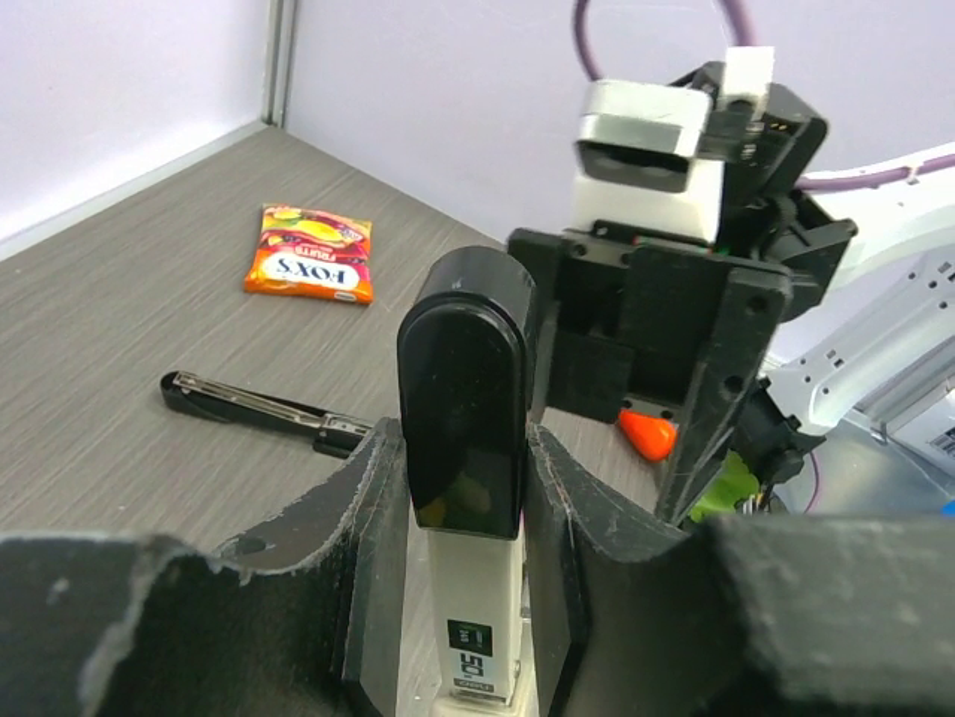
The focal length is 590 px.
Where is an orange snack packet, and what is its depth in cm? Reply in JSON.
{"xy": [314, 253], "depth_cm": 66.2}
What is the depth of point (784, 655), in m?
0.031
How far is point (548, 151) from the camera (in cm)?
80.4
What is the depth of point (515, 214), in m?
0.873
